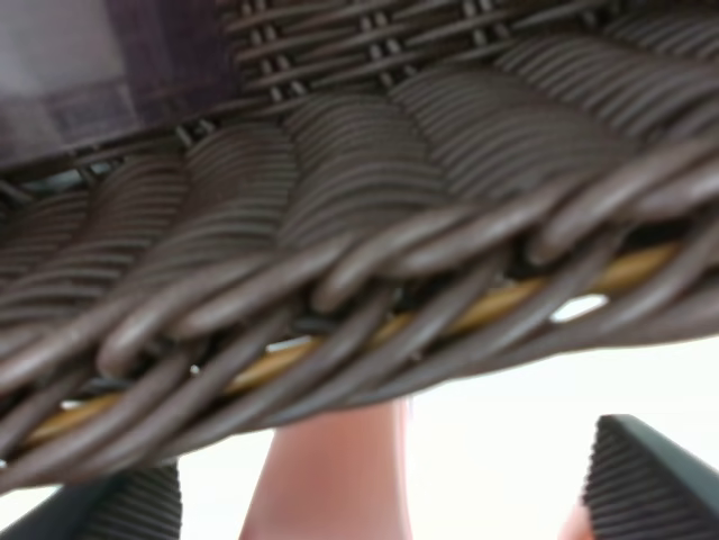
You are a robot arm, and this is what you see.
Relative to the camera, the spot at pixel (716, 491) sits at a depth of 3.4 in.
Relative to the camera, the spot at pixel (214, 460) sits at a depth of 8.1 in.
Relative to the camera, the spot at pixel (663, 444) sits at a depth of 3.9 in.
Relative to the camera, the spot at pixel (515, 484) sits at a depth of 7.8 in.
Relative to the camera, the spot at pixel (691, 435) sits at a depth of 7.4 in.
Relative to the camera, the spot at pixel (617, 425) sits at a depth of 4.2 in.
